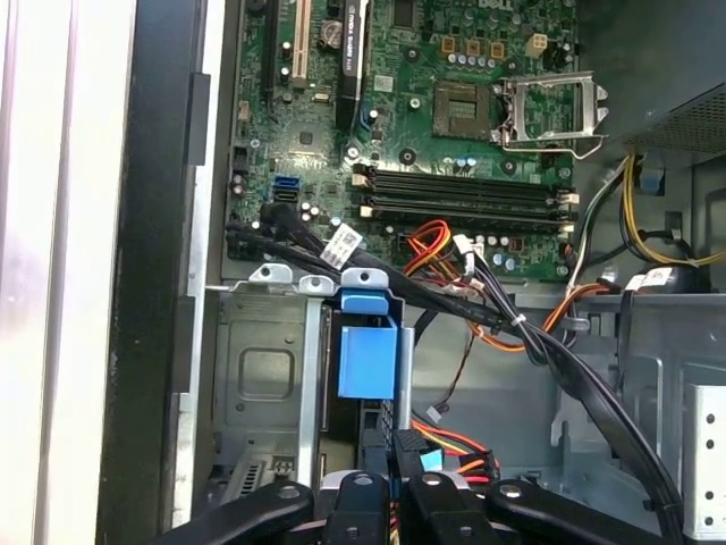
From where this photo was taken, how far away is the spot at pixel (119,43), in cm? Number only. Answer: 14.5
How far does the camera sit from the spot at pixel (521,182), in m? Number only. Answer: 0.318
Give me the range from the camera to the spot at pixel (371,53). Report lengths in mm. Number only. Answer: 318
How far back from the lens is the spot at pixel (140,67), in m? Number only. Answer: 0.145
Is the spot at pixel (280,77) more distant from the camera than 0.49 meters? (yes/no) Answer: No
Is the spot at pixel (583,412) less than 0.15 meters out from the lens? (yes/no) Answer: No
